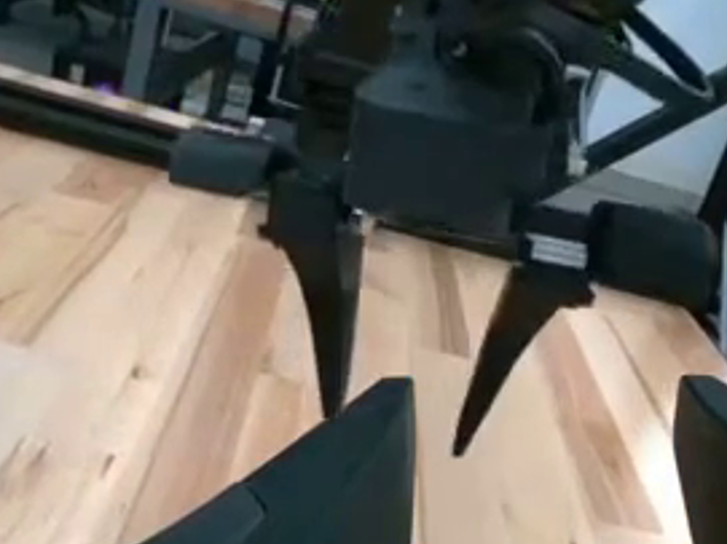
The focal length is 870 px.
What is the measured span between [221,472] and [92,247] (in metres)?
0.235

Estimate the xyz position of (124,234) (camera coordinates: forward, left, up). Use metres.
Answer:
(0.614, 0.159, 0.026)

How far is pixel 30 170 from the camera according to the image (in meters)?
0.672

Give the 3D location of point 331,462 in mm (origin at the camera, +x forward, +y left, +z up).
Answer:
(81, 3, -17)

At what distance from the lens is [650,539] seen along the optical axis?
0.428 metres

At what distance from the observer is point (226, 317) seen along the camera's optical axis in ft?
1.768

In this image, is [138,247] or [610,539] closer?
[610,539]

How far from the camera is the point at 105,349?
0.473 m

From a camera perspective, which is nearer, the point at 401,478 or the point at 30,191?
the point at 401,478

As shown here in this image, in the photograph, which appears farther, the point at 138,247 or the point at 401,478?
the point at 138,247

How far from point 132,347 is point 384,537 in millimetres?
414

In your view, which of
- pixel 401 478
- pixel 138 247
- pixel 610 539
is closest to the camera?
pixel 401 478

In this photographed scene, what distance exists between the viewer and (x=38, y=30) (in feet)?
14.549

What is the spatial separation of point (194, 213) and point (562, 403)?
0.313m

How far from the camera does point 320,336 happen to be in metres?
0.320

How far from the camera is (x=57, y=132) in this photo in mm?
751

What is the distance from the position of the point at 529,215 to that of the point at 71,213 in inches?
16.28

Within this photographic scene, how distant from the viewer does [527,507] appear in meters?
0.431

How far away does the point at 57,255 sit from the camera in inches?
21.96

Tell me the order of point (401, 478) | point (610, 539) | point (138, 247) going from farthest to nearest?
point (138, 247) → point (610, 539) → point (401, 478)

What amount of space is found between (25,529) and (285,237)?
0.149 metres

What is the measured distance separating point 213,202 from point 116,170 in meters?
0.081

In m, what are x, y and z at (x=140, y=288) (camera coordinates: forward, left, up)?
(0.544, 0.131, -0.010)
